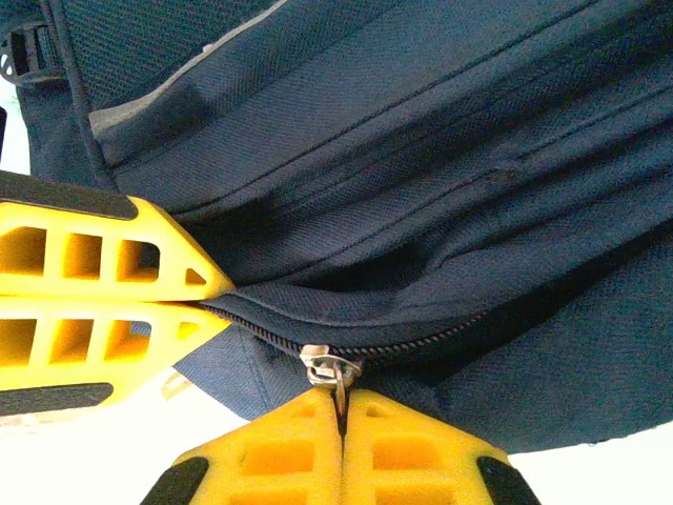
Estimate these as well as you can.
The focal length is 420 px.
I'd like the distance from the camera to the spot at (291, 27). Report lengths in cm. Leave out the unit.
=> 11.5
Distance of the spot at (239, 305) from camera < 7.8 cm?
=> No
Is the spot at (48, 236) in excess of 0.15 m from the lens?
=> No
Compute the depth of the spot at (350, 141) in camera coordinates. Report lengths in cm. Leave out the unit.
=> 10.6
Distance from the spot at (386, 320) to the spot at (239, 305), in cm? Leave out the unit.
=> 3.9
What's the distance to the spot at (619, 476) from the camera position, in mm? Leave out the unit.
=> 128
